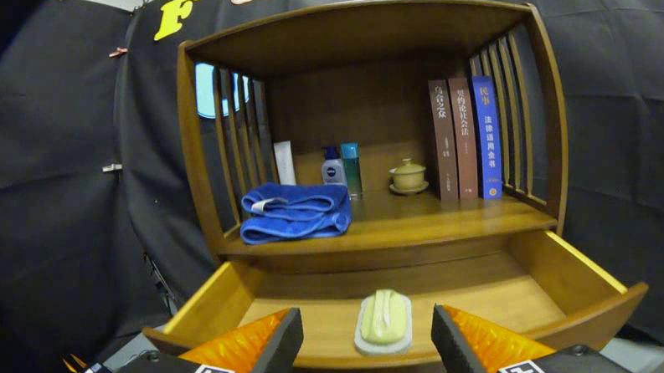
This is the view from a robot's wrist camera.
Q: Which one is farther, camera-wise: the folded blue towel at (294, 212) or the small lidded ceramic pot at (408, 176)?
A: The small lidded ceramic pot
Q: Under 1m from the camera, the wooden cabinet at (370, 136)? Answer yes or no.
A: Yes
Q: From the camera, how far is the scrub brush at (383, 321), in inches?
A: Approximately 11.8in
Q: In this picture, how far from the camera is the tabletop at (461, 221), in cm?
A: Approximately 39.2cm
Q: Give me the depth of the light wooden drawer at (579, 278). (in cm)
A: Approximately 21.3cm
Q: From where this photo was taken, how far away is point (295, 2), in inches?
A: Approximately 35.8in
